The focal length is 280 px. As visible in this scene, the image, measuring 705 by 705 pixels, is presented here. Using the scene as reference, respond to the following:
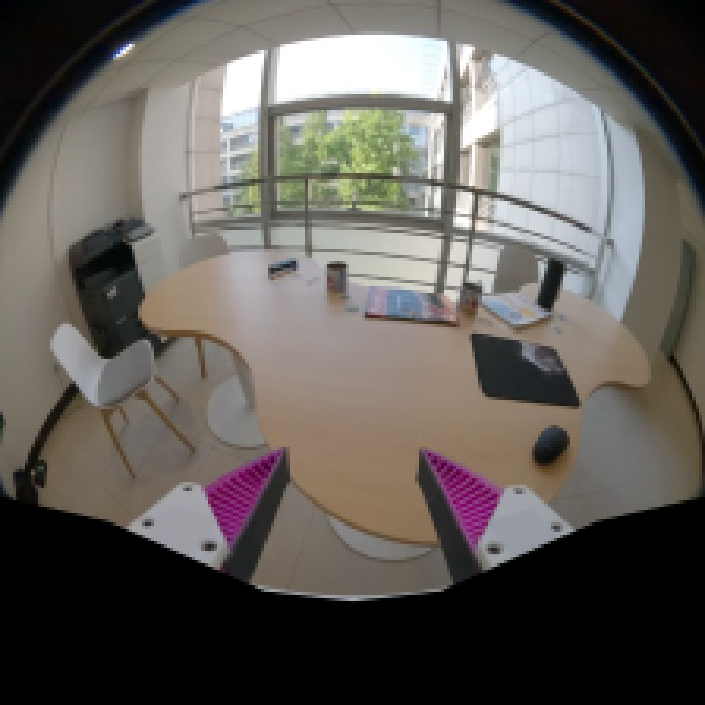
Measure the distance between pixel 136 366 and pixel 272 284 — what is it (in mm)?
778

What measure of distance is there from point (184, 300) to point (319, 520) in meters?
1.020

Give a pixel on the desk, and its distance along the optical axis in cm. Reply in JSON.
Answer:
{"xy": [316, 363], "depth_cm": 61.4}

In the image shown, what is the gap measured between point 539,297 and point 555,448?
77.6cm

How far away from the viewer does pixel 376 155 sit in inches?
67.58

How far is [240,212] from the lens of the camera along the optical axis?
2.183 metres

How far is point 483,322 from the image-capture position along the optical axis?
77.8 cm

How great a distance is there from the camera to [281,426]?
472 millimetres

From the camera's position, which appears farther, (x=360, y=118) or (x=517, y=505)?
(x=360, y=118)

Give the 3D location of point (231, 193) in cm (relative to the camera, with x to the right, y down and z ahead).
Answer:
(-113.6, -147.6, 207.5)

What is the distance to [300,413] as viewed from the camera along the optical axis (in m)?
0.497

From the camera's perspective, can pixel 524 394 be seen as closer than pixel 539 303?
Yes

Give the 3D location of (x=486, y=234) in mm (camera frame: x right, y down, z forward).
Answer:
(1059, -930, 1862)

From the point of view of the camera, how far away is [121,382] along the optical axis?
0.893 meters

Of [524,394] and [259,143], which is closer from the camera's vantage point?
[524,394]

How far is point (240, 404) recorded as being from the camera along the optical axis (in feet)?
4.747

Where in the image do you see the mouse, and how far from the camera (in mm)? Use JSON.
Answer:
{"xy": [552, 445], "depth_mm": 378}

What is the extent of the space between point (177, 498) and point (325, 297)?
0.833 m

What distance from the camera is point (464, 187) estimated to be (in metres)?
1.628
